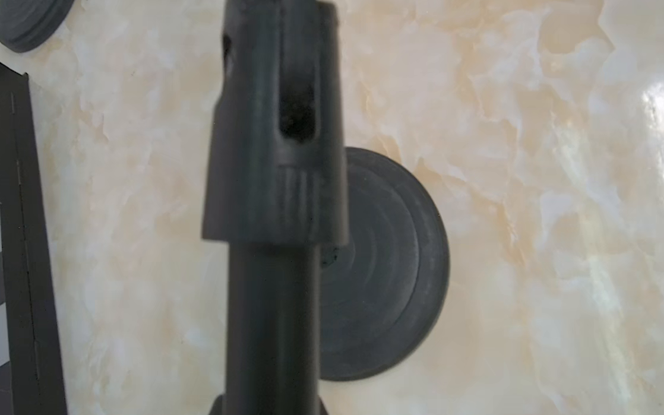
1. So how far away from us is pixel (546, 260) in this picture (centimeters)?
It's 19 centimeters away.
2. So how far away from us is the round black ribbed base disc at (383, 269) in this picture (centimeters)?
It's 20 centimeters away.
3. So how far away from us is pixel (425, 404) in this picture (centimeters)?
It's 19 centimeters away.
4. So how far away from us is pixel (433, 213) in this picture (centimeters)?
It's 20 centimeters away.
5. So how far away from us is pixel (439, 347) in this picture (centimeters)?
It's 19 centimeters away.
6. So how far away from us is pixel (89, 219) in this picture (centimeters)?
It's 28 centimeters away.
